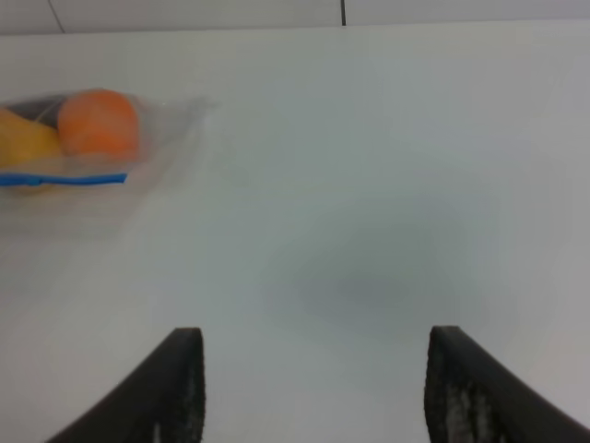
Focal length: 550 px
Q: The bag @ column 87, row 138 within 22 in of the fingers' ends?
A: yes
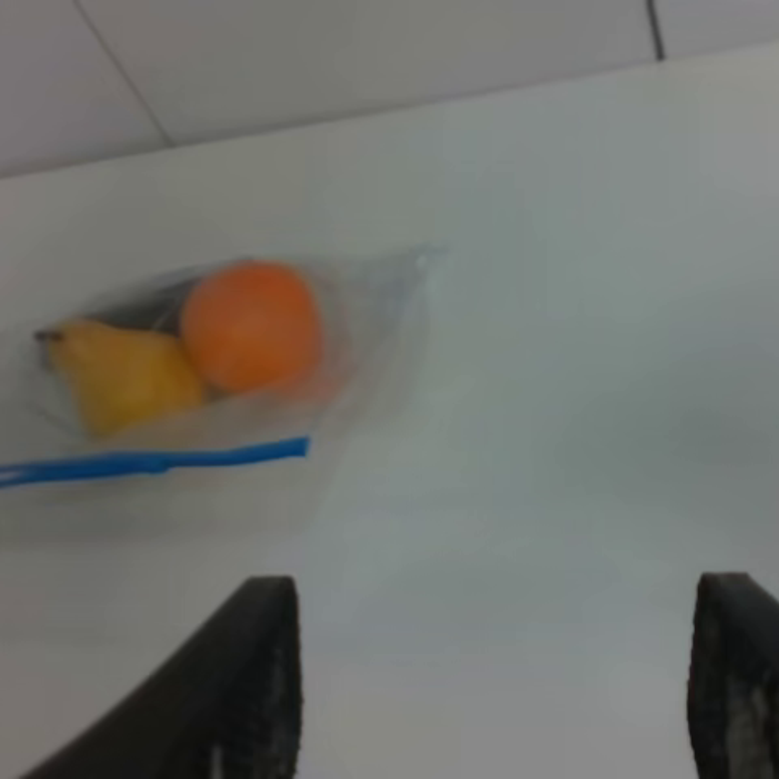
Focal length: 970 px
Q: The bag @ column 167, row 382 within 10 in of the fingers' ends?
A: no
